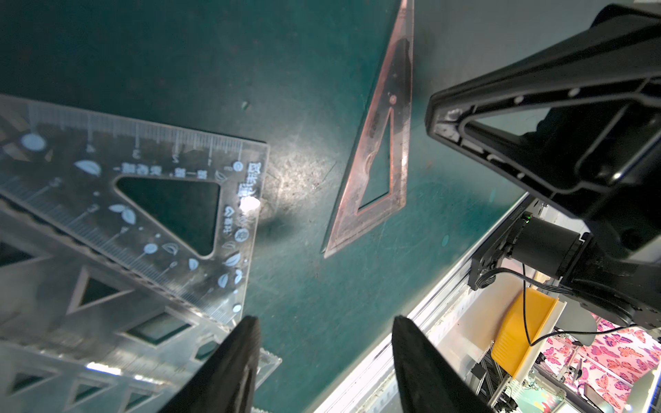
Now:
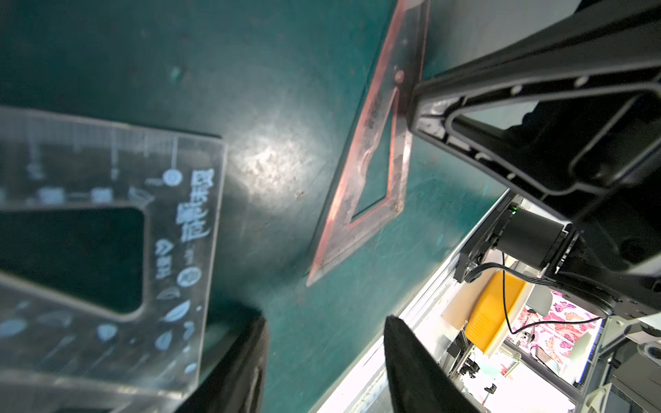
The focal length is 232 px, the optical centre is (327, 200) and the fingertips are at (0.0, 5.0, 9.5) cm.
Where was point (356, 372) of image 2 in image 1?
[368, 363]
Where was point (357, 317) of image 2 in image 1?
[366, 302]
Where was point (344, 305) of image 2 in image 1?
[353, 287]
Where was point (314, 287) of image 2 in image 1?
[327, 264]
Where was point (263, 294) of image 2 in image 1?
[289, 261]
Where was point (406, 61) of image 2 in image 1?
[397, 88]
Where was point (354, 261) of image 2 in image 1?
[361, 247]
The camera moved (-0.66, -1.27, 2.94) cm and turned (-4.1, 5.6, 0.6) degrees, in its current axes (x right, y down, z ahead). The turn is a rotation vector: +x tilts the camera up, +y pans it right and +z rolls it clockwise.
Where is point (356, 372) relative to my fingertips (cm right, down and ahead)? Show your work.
Match in image 1: (368, 363)
Lens distortion: small
Without the rotation = (368, 363) rotated by (4.1, -5.6, -0.6) degrees = (345, 337)
Disparity in y = 337 - 372 = -35 px
Pixels from centre = 337 - 200 = 137 px
Depth = (focal length · move down - pixels from centre · move ahead) / disparity = (232 · (-1.27) - 137 · 2.94) / (-35) = (-294.64 - 402.78) / (-35) = -697.42 / (-35) = 19.9 cm
Right of the camera ≈ 2.6 cm
Down from the camera ≈ 13.9 cm
From the fingertips = (right, down, depth) - fingertips = (2.6, 13.9, 19.9) - (0.0, 5.0, 9.5) = (2.6, 8.9, 10.4) cm
Between the fingers? no
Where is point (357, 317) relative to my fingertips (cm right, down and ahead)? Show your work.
Match in image 1: (366, 302)
Lens distortion: small
Without the rotation = (366, 302) rotated by (4.1, -5.6, -0.6) degrees = (343, 281)
Disparity in y = 281 - 317 = -36 px
Pixels from centre = 281 - 200 = 81 px
Depth = (focal length · move down - pixels from centre · move ahead) / disparity = (232 · (-1.27) - 81 · 2.94) / (-36) = (-294.64 - 238.14) / (-36) = -532.78 / (-36) = 14.8 cm
Right of the camera ≈ 2.0 cm
Down from the camera ≈ 7.0 cm
From the fingertips = (right, down, depth) - fingertips = (2.0, 7.0, 14.8) - (0.0, 5.0, 9.5) = (2.0, 2.0, 5.3) cm
Between the fingers? no
